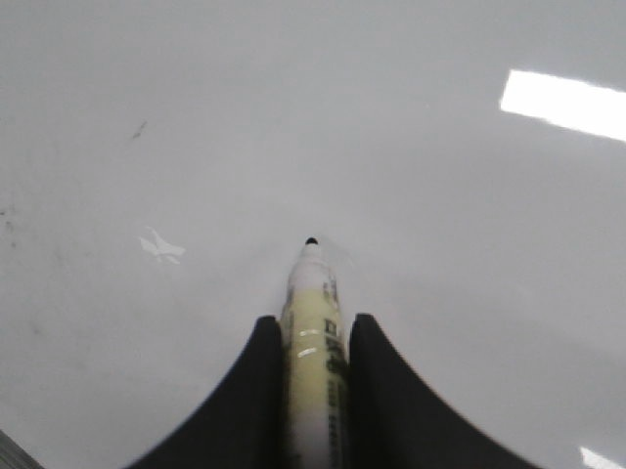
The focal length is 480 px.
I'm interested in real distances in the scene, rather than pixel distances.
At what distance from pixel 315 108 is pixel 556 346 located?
129 mm

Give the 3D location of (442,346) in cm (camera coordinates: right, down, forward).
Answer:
(4.5, 4.4, 17.3)

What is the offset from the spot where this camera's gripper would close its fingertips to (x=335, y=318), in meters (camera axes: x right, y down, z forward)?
(0.004, -0.007, 0.010)

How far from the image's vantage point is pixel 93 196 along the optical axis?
0.23m

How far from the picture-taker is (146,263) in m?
0.22

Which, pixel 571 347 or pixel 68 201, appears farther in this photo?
pixel 68 201

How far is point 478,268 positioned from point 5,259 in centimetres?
22.9

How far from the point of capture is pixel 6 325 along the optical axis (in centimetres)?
23.8

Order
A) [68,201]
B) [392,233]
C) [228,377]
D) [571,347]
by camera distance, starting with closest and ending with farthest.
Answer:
[228,377], [571,347], [392,233], [68,201]

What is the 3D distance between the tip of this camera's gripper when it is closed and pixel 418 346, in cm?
7.0

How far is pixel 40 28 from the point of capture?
0.883 ft

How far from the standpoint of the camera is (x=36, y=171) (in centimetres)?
25.0

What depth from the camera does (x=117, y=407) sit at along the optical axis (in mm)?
210

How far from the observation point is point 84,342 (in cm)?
22.1

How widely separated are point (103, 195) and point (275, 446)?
185mm

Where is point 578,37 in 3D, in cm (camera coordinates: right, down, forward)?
(9.5, -6.8, 17.6)

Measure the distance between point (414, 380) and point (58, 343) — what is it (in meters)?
0.20

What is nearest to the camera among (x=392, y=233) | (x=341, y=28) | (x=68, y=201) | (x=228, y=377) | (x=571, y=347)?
(x=228, y=377)

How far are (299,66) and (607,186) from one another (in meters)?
0.13

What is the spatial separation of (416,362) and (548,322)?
0.153 ft

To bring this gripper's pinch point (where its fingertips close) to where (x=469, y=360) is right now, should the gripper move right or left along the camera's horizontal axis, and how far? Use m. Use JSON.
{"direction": "right", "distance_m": 0.053}

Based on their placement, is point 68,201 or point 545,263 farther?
point 68,201

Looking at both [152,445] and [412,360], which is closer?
[412,360]

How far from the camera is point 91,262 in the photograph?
22.8cm

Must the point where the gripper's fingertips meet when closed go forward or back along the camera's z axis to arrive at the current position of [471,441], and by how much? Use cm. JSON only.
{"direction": "back", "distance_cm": 5.0}

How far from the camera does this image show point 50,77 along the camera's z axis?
26.0 centimetres

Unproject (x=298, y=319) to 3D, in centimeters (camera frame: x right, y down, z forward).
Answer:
(-0.5, 2.5, 12.3)
